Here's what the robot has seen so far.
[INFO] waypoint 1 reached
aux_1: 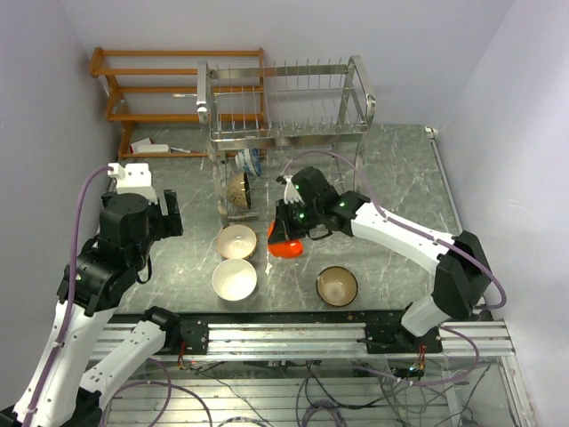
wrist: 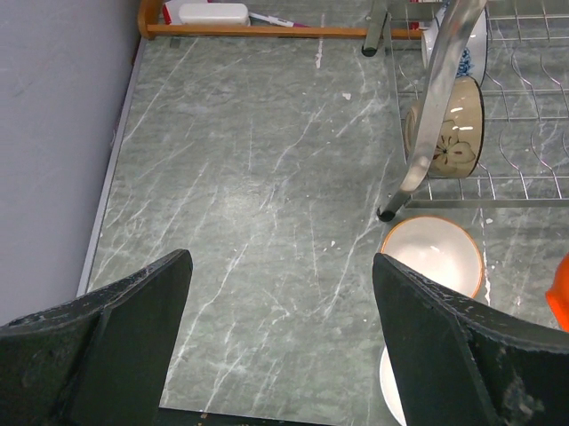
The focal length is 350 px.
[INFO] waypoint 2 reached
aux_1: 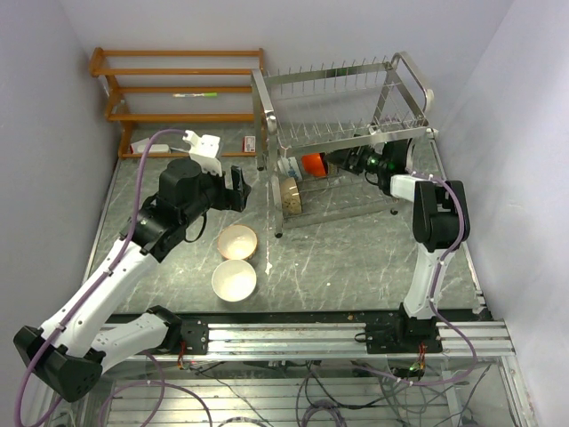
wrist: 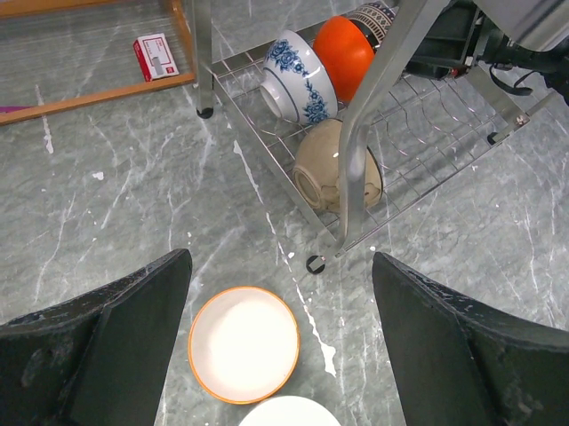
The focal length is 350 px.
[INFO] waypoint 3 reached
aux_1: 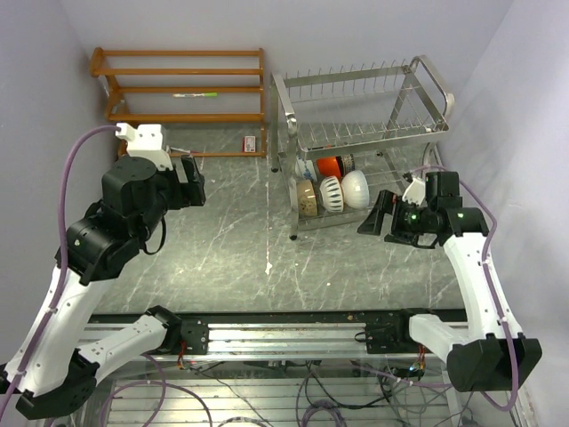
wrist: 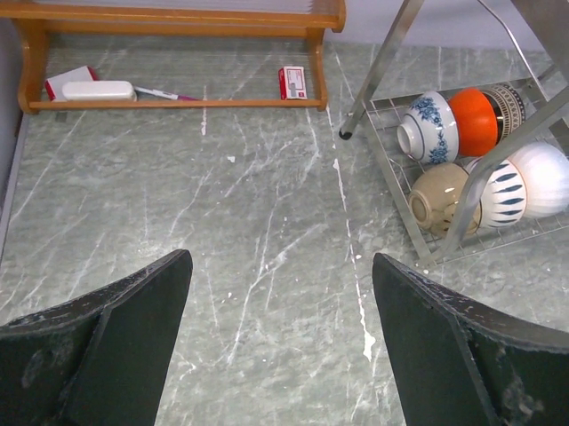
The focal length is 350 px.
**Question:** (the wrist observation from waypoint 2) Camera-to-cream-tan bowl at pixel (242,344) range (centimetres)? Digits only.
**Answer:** 38.9

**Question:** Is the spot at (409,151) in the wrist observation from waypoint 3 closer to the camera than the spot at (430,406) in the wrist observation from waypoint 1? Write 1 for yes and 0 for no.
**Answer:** 0

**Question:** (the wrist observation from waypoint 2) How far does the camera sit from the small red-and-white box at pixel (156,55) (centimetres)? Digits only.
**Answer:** 47.5

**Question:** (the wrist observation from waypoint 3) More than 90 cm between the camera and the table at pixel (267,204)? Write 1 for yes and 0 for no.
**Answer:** 0

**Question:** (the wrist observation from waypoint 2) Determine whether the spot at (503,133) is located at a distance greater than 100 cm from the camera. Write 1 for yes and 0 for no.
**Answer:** 0

